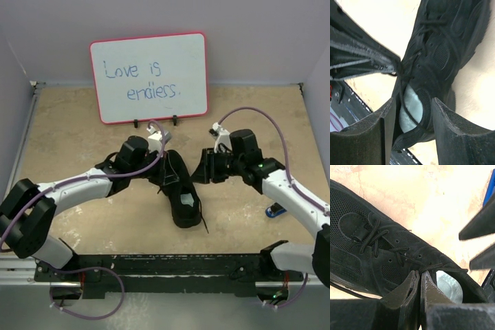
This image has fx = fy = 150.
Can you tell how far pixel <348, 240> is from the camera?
about 15.4 cm
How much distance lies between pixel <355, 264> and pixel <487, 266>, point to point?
about 13.6 cm
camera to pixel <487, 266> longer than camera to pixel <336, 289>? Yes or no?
no
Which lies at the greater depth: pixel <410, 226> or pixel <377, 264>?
pixel <410, 226>
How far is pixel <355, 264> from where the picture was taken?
about 16.4 cm
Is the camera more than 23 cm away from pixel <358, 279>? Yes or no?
no
